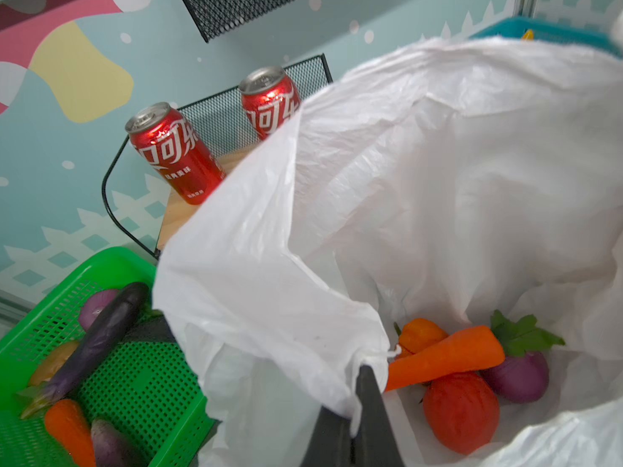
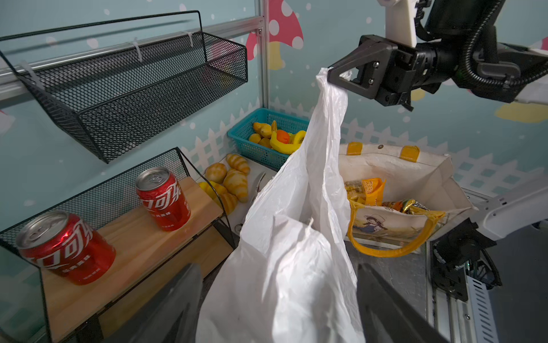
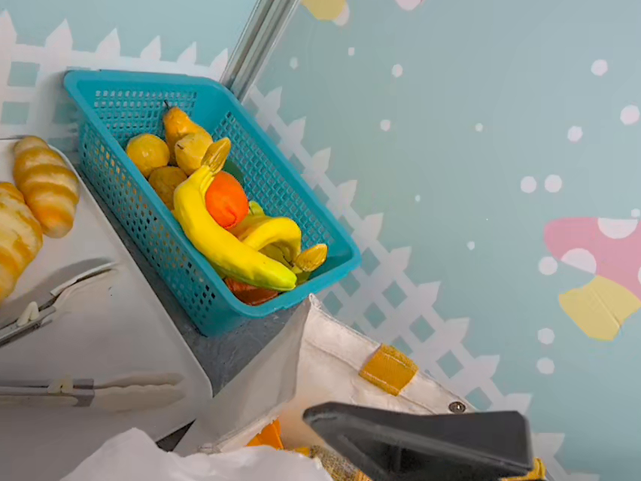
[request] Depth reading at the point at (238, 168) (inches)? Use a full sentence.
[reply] The distance from the camera to the point at (238, 168) is 30.2 inches.
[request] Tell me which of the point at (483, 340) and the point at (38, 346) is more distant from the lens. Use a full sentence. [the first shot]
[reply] Of the point at (483, 340) and the point at (38, 346), the camera is farther from the point at (38, 346).
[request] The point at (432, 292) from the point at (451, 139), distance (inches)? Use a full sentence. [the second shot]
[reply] The point at (432, 292) and the point at (451, 139) are 17.8 inches apart.
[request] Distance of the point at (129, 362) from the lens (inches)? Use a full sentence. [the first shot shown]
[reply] Relative to the camera, the point at (129, 362) sits at a depth of 20.2 inches.
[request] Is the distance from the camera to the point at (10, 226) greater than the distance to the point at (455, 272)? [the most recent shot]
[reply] No.
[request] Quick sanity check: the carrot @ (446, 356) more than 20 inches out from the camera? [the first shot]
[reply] No.
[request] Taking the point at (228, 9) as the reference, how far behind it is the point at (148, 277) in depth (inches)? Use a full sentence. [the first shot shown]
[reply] Measured from the camera, the point at (148, 277) sits behind the point at (228, 9) by 7.6 inches.
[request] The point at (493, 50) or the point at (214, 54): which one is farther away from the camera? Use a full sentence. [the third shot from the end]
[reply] Of the point at (493, 50) and the point at (214, 54), the more distant from the viewpoint is the point at (214, 54).
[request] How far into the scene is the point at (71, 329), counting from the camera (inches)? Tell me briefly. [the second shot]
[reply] The point at (71, 329) is at a depth of 11.0 inches.
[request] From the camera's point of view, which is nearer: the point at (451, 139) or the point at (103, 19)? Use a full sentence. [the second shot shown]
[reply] In the depth comparison of the point at (451, 139) and the point at (103, 19), the closer one is the point at (103, 19).
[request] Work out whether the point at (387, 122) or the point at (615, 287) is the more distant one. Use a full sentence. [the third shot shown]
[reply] Checking the point at (387, 122) against the point at (615, 287), the farther from the camera turns out to be the point at (387, 122).
